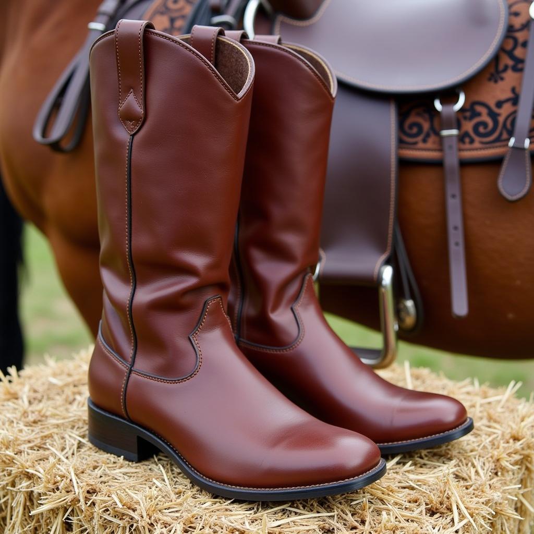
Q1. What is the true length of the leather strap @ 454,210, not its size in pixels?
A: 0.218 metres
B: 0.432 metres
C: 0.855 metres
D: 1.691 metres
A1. A

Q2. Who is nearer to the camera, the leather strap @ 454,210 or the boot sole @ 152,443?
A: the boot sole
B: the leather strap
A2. A

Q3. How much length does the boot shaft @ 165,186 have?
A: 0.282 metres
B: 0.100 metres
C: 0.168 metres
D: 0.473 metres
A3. A

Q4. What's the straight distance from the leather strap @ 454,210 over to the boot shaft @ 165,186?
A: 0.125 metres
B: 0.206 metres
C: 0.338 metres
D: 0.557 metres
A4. C

